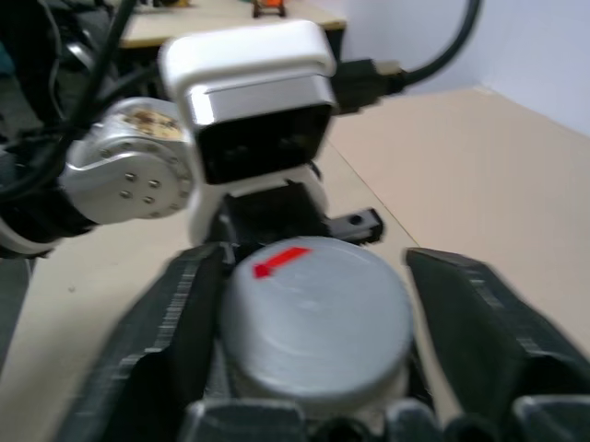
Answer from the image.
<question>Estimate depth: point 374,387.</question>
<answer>Depth: 7.5 centimetres.</answer>
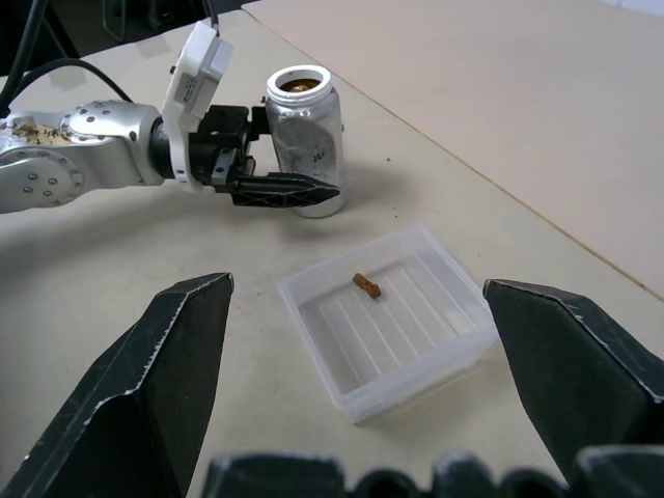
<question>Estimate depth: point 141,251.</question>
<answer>Depth: 33.7 centimetres.</answer>
